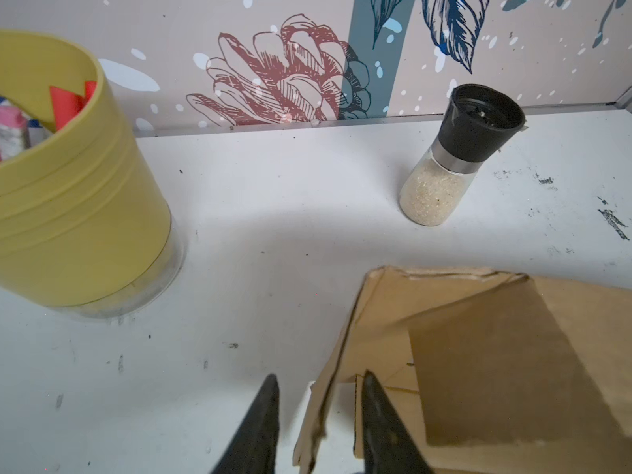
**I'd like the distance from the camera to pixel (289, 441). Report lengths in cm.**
19.7 centimetres

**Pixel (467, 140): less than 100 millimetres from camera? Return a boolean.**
false

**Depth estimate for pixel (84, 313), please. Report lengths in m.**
0.202 metres

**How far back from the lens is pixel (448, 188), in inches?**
10.6 inches

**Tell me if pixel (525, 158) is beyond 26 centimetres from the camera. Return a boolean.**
true

